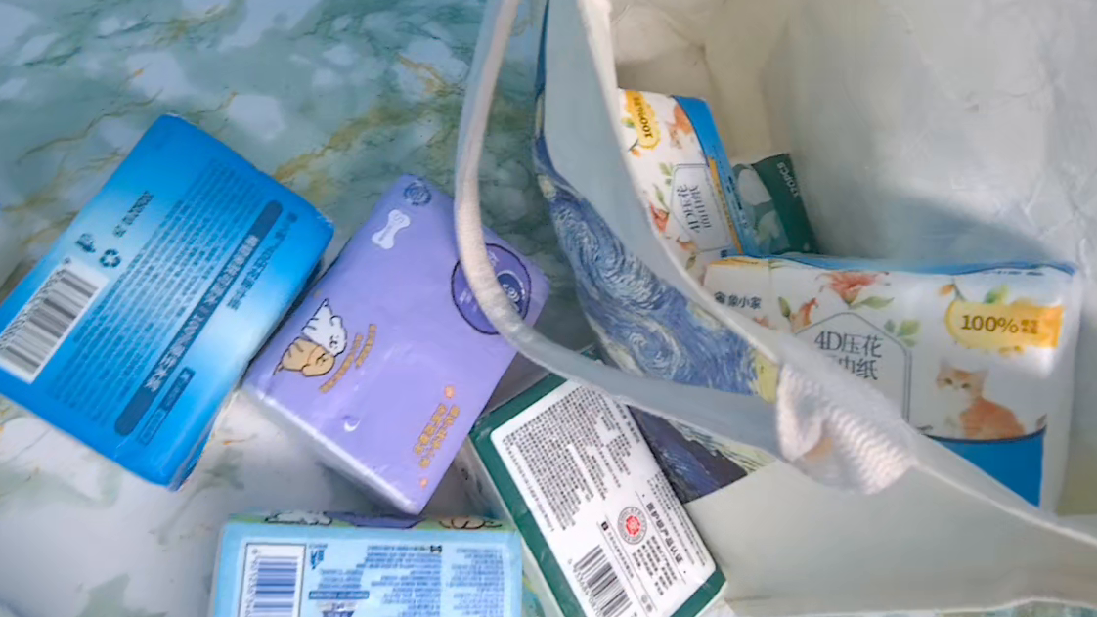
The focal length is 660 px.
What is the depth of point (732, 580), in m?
0.356
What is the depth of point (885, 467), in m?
0.170
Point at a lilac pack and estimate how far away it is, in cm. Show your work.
Position in the image: (383, 363)
Edge pixels: (323, 455), (460, 269)
Size in the image = sqrt((460 - 323)^2 + (455 - 269)^2) = 231 px
Actual size ≈ 10.4 cm
Distance = focal length * actual size / size in the image = 660 * 10.4 / 231 = 29.7 cm
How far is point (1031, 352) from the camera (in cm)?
23.6
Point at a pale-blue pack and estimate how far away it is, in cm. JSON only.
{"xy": [364, 612], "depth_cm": 28.2}
